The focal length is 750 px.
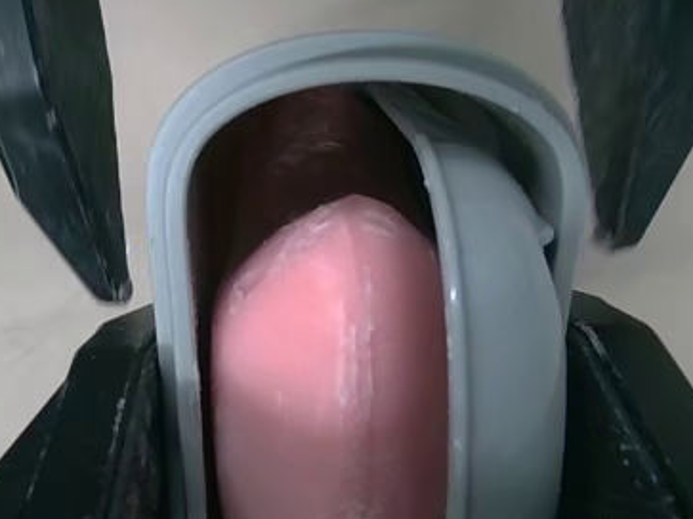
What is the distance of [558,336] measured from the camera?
69 mm

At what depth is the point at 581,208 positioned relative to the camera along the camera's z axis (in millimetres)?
73

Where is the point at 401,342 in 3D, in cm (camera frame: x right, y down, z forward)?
(0.4, 0.7, 6.3)

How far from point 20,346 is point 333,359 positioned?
0.161 meters

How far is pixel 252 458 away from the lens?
67mm

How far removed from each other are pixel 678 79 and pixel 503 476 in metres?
0.044

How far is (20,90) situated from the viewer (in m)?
0.073

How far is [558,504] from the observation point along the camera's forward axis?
7.8 centimetres

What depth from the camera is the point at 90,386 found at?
0.069 m

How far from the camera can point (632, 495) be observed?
0.064 meters

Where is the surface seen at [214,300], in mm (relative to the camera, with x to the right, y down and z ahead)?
(-13, 4, 76)

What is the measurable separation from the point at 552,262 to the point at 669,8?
2.8cm

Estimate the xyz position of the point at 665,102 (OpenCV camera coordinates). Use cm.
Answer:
(3.2, -1.6, 7.8)

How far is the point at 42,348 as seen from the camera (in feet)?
0.643

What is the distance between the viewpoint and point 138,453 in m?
0.064

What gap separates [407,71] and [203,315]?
31 mm

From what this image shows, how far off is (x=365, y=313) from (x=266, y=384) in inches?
0.45

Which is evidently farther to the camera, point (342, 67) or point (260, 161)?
point (260, 161)
